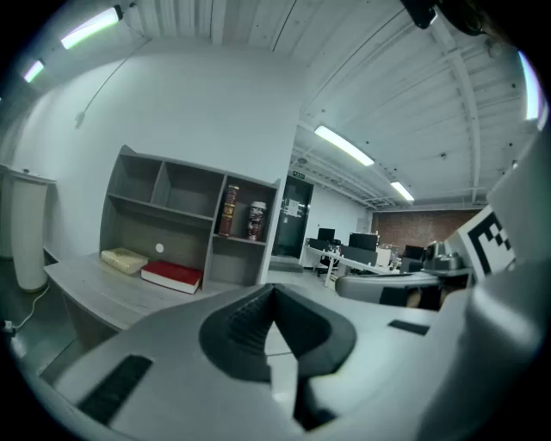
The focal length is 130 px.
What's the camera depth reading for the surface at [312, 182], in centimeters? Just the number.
378.2

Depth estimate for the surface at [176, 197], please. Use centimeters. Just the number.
57.8

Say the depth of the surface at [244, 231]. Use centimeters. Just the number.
68.8

